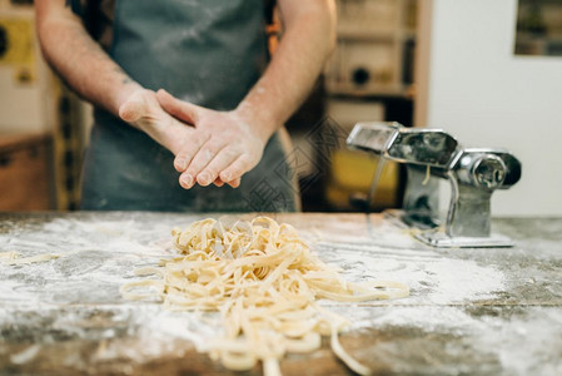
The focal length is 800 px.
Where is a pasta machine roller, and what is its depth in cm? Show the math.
Position in the image: (448, 167)
Opposite edges: (358, 123), (512, 243)
Apparent size = √((512 - 358)² + (243 - 123)²) = 195 px
Actual size ≈ 23.0 cm
Distance from the camera = focal length · actual size / apparent size = 800 · 23.0 / 195 = 94.4 cm
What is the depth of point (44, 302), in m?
0.751
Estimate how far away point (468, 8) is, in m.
1.257
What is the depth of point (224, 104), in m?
1.188
